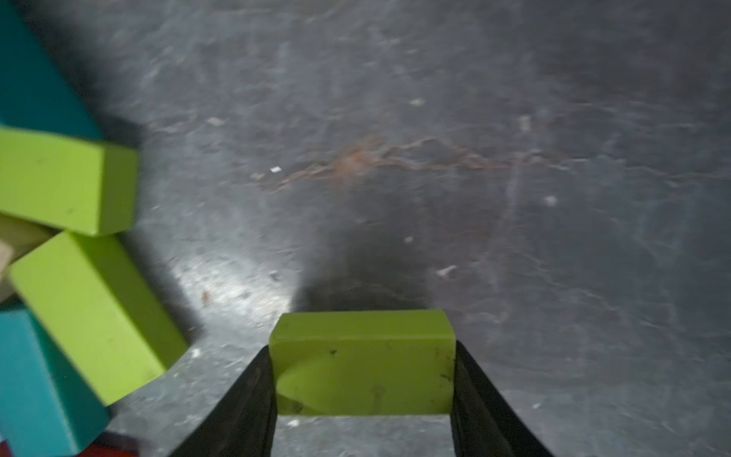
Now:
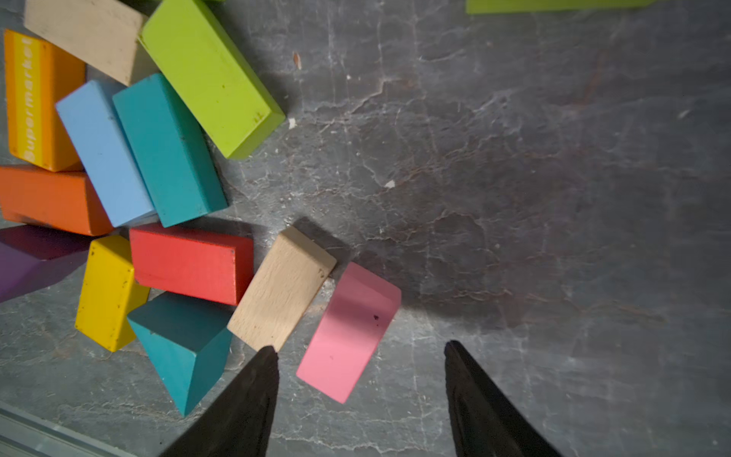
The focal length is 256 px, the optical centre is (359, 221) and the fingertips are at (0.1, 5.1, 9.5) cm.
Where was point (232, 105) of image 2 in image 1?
[120, 359]
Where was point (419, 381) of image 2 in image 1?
out of view
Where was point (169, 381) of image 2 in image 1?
out of view
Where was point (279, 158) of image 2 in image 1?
[177, 382]
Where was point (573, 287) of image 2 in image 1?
out of view
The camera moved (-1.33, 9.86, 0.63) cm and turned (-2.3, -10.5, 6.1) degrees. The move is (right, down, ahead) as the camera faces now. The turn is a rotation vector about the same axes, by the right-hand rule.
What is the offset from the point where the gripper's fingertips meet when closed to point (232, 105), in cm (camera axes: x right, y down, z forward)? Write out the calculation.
Same point in image 1: (120, 359)
Lens distortion: small
Corrected for the turn = (120, 359) rotated by (2.3, 10.5, -6.1) degrees = (212, 348)
Disparity in y = 348 - 105 = 243 px
Pixels from centre = 348 - 221 = 127 px
Depth = (focal length · move down - pixels from centre · move ahead) / disparity = (256 · 9.86 - 127 · 0.63) / 243 = (2524.16 - 80.01) / 243 = 2444.15 / 243 = 10.1 cm
Right of the camera ≈ -4.9 cm
Down from the camera ≈ -4.2 cm
From the fingertips = (right, down, depth) - fingertips = (-4.9, -4.2, 10.1) - (0.1, 5.1, 9.5) = (-5.0, -9.3, 0.6) cm
If I closed now, would that point be between the fingertips? no
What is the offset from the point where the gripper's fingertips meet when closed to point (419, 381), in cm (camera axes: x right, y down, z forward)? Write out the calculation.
Same point in image 1: out of view, so can't triangulate
Estimated depth ≈ 13.4 cm
Right of the camera ≈ 3.1 cm
Down from the camera ≈ 7.8 cm
From the fingertips = (right, down, depth) - fingertips = (3.1, 7.8, 13.4) - (0.1, 5.1, 9.5) = (3.0, 2.7, 3.9) cm
If I closed now, would that point be between the fingertips? no
